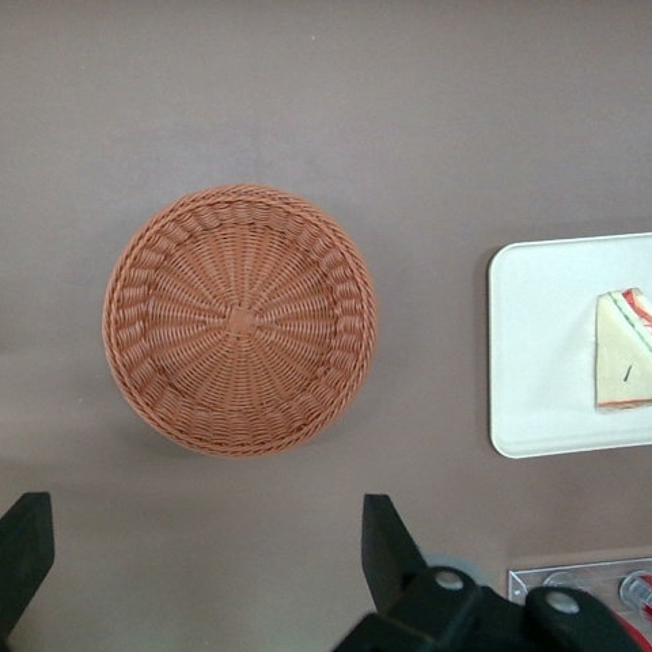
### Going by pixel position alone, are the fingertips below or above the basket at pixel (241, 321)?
below

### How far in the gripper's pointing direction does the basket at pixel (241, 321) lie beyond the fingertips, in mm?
444

